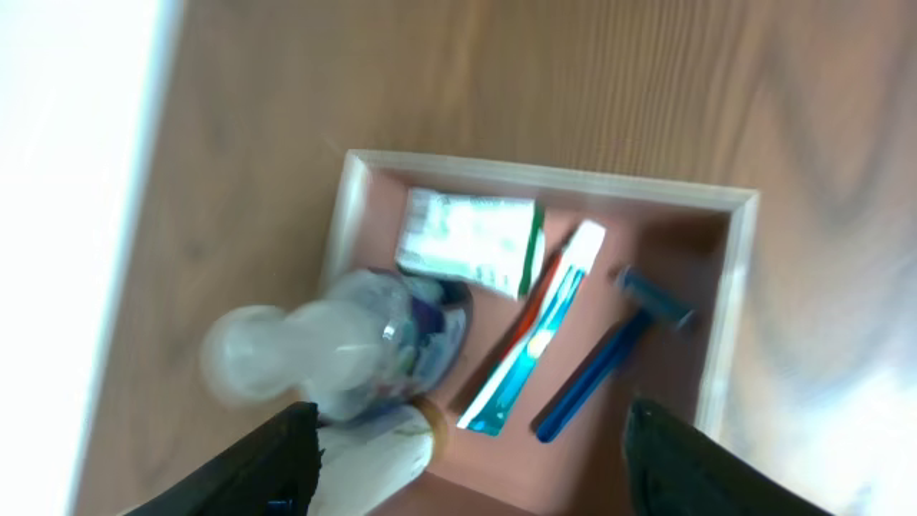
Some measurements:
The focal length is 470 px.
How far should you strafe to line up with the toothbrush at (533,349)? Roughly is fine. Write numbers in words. right: four centimetres
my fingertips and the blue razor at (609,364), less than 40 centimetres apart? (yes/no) yes
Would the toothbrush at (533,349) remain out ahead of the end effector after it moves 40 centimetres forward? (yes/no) no
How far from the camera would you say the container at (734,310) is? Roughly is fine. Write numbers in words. eighteen centimetres
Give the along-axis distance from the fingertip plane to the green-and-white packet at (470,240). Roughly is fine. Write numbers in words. twenty centimetres
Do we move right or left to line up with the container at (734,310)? right
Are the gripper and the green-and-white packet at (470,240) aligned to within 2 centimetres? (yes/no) no
